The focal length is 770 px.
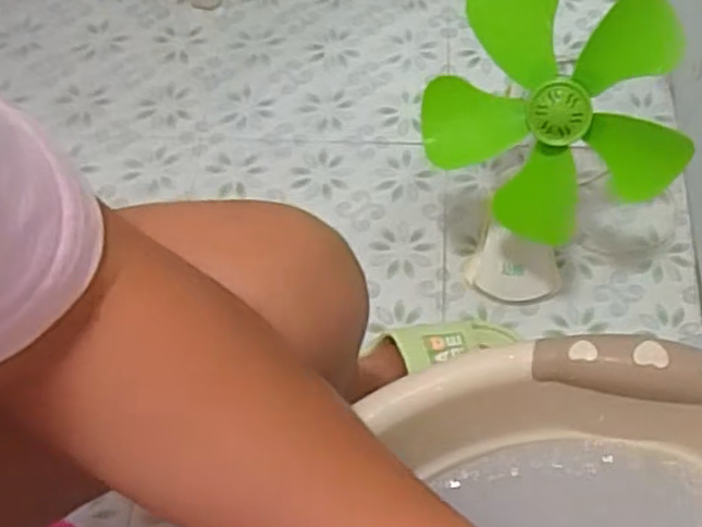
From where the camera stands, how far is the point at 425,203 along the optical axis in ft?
3.06

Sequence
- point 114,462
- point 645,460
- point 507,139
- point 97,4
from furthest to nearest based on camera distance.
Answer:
1. point 97,4
2. point 507,139
3. point 645,460
4. point 114,462

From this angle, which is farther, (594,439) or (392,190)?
(392,190)

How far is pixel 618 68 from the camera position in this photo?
2.110 feet

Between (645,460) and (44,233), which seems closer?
(44,233)

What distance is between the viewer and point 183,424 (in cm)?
29.9

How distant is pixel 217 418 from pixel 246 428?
11mm

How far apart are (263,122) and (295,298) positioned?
0.69m

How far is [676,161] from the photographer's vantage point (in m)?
0.65

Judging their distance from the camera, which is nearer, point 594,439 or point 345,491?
point 345,491

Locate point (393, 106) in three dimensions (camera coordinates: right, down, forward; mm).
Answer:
(57, -200, 995)

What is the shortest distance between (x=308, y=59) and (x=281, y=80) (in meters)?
0.04

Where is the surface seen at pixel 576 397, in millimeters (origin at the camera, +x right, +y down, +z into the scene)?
(118, 71, 391)

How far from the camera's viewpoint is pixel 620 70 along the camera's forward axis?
2.117ft

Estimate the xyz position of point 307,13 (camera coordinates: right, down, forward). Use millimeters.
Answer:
(-55, -343, 1097)

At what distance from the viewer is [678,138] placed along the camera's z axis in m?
0.64

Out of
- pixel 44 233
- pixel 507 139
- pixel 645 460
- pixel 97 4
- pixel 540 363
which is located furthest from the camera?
pixel 97 4

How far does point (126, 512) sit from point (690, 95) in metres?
0.82

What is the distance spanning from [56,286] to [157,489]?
0.09m

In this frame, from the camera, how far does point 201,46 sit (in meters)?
1.08

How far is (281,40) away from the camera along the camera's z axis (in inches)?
42.32

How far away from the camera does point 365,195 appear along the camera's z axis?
946 mm

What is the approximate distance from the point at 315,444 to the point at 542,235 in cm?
47.5
